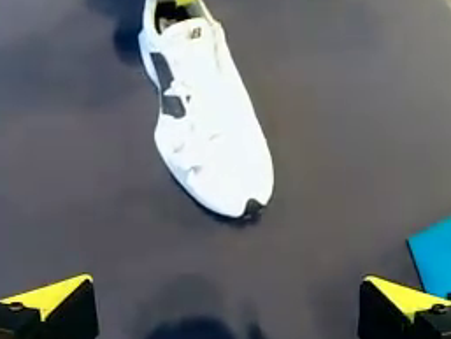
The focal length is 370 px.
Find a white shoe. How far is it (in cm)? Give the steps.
Location: (211, 143)
Edge pixels: (159, 110), (240, 79)
Span in pixels = √((240 − 159)² + (110 − 79)²) = 87 px
Actual span ≈ 9.1 cm
Depth = focal length × actual span / span in pixels = 370 × 9.1 / 87 = 38.7 cm
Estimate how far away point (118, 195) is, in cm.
40.1
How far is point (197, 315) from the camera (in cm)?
36.1
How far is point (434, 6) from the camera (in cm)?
58.5
